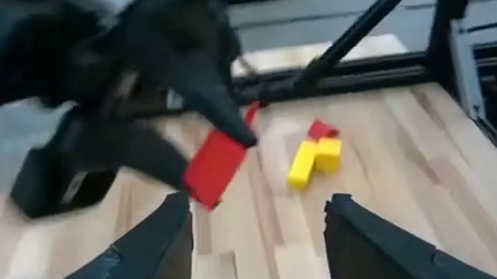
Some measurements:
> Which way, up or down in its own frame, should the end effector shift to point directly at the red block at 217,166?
down
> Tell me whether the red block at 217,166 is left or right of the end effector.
left
